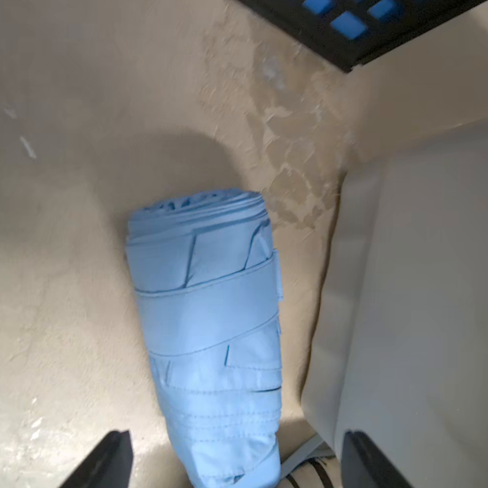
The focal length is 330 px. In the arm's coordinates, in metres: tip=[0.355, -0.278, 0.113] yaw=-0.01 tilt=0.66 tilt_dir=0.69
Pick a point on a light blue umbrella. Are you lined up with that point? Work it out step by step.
Light blue umbrella: pixel (212, 333)
Where the gripper would land, going straight down: (171, 376)
Offset right in the image: about 0.016 m
Offset up in the image: about 0.018 m
Image right, in the arm's axes = (cos(yaw), sin(yaw)) = (cos(-0.01), sin(-0.01)) = (1.000, -0.010)
Image up, in the arm's axes = (-sin(yaw), cos(yaw)) = (0.010, 1.000)
Move = offset right * image right + offset up * image up = 0.016 * (1.000, -0.010) + 0.018 * (0.010, 1.000) = (0.016, 0.018) m
New position = tip + move = (0.355, -0.278) + (0.016, 0.018) = (0.371, -0.260) m
Length of the move = sqrt(0.016^2 + 0.018^2) = 0.024 m
Lined up (within 0.02 m)? 0.024 >= 0.02, so no
